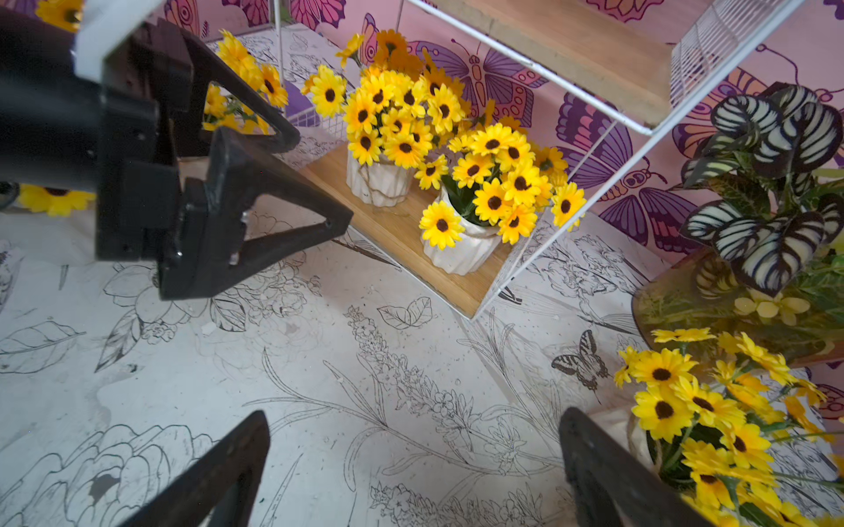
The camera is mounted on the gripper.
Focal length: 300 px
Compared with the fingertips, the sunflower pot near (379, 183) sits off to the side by 4.7 centimeters left.
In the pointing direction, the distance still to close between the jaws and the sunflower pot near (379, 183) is 30.2 centimeters.
